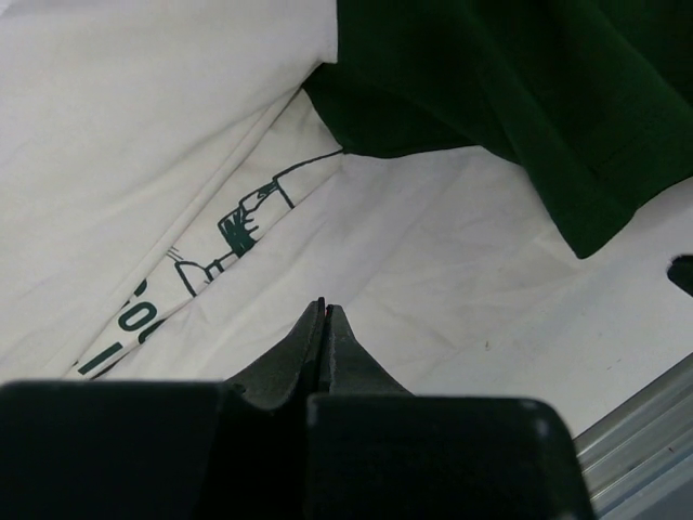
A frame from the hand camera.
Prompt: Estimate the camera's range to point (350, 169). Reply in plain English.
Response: The camera is 20.1 centimetres from point (350, 169).

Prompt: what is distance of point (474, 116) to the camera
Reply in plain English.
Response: Approximately 18.2 centimetres.

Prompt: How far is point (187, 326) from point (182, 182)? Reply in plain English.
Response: Somewhere around 7.9 centimetres.

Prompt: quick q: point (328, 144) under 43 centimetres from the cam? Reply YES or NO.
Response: YES

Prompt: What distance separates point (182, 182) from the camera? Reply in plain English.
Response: Roughly 19.7 centimetres from the viewpoint.

